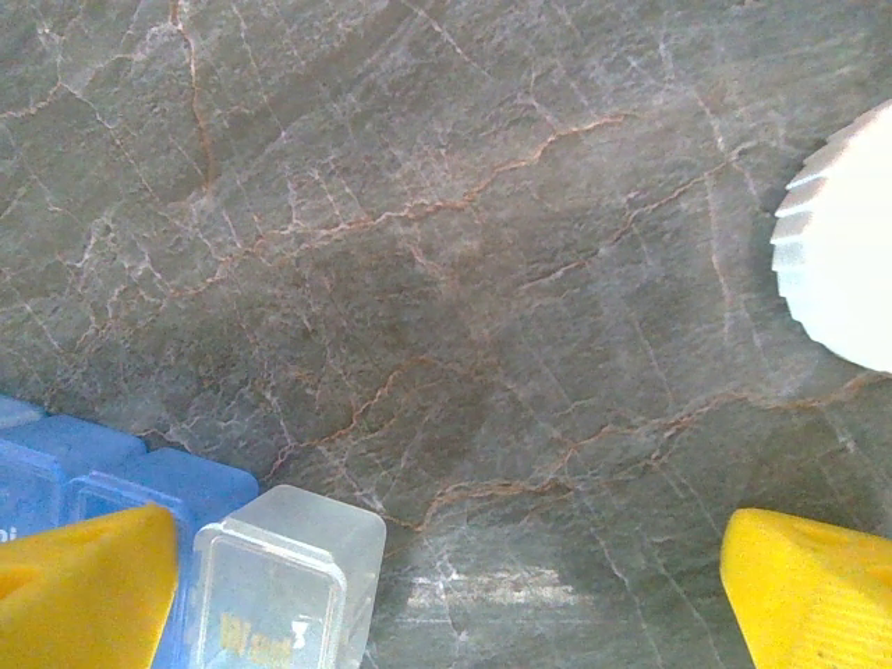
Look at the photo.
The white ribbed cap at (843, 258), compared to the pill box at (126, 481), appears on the right side in the image.
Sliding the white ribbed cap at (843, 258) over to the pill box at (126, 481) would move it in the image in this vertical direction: down.
